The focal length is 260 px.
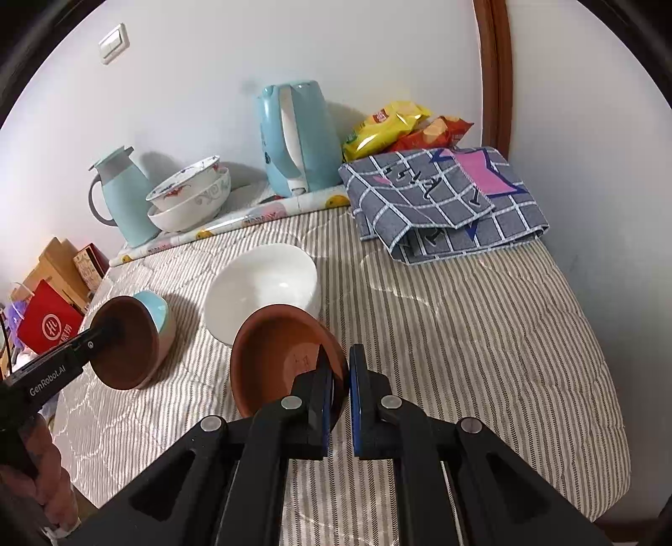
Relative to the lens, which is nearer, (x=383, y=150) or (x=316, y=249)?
(x=316, y=249)

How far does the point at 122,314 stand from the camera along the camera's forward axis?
0.477 ft

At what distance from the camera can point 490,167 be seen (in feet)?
1.026

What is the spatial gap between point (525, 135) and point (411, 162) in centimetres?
31.4

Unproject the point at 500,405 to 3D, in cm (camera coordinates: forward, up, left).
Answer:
(18.2, -10.6, -14.2)

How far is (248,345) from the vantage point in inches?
4.93

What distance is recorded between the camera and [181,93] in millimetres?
363

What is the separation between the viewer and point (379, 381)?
0.090 m

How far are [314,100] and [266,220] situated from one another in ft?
0.710

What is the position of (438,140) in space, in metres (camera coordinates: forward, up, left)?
(0.327, 0.220, -0.147)

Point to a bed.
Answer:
(483, 336)

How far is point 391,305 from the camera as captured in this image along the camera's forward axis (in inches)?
10.71

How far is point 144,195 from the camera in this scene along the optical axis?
438mm

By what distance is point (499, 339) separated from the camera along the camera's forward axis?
0.727 ft

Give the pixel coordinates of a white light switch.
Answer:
[112,43]

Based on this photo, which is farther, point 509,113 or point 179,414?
point 509,113

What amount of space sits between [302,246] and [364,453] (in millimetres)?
324

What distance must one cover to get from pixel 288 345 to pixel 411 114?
43.0cm

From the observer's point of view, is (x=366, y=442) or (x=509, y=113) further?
(x=509, y=113)
